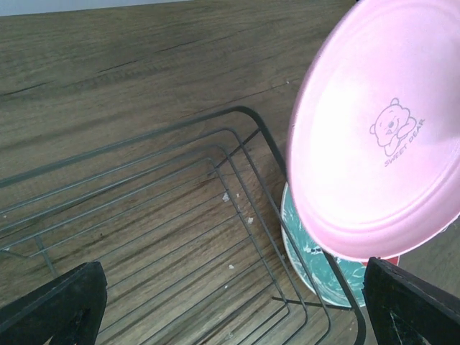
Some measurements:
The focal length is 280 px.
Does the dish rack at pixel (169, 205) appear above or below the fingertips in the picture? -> Above.
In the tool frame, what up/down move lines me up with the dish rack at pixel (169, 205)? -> Down 9.9 centimeters.
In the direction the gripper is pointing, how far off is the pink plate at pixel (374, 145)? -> 12.0 centimeters.
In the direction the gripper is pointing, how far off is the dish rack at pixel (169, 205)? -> 21.2 centimeters.
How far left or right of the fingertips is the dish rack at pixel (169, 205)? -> Left 7.4 centimeters.
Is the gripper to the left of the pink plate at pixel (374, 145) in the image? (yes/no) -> Yes.
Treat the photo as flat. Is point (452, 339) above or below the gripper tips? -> Below.
